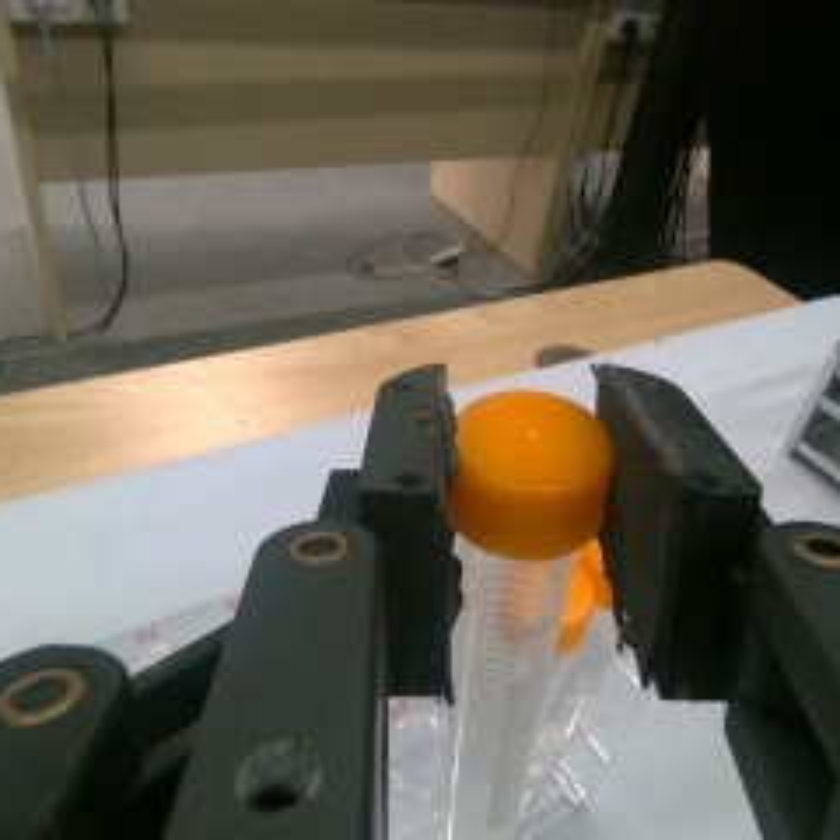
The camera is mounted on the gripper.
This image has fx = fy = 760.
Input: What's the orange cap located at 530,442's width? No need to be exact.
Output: About 2 cm, judging by the image.
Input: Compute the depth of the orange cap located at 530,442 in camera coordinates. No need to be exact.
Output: 10 cm or so.
